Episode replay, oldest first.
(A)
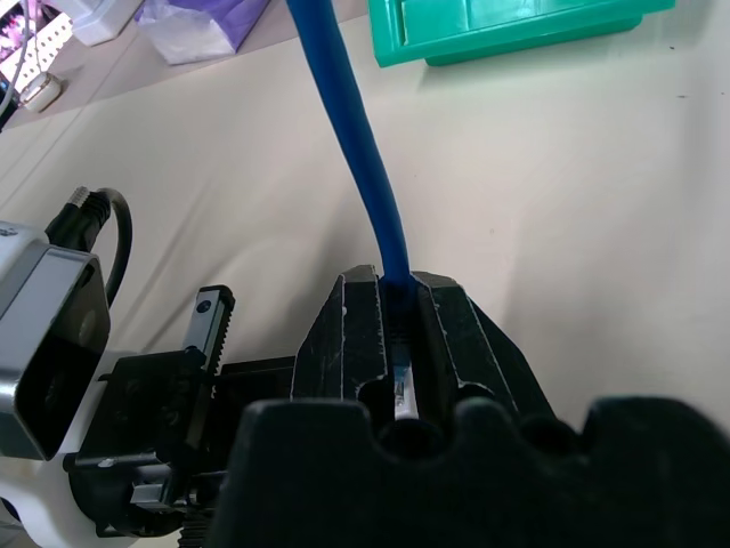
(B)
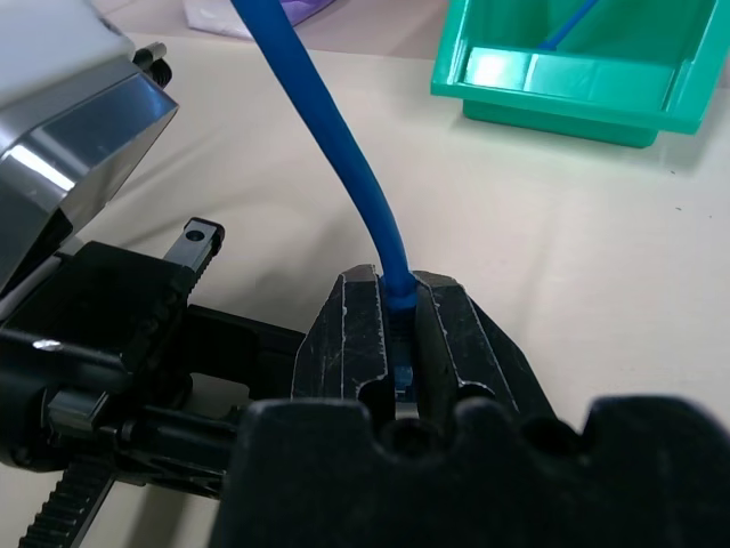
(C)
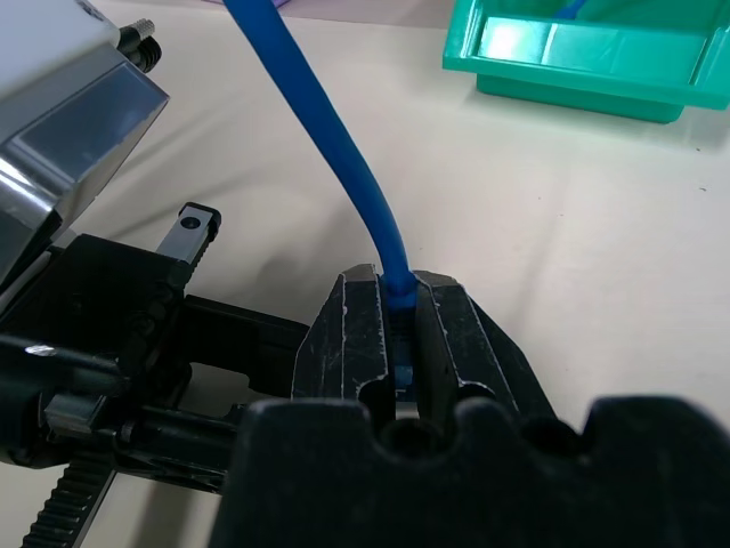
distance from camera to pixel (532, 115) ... 20.3cm
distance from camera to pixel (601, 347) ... 13.3cm
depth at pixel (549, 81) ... 18.8cm
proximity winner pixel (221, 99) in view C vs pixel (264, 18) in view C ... pixel (264, 18) in view C
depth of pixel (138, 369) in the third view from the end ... 14.2cm
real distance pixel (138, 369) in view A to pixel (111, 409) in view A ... 1.5cm
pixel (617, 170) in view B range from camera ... 19.0cm
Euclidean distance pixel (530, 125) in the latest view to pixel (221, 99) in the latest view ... 16.4cm
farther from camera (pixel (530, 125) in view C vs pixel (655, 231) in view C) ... pixel (530, 125) in view C
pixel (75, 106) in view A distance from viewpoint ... 46.4cm
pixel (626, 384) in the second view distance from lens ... 13.0cm
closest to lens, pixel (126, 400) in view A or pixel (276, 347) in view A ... pixel (126, 400) in view A
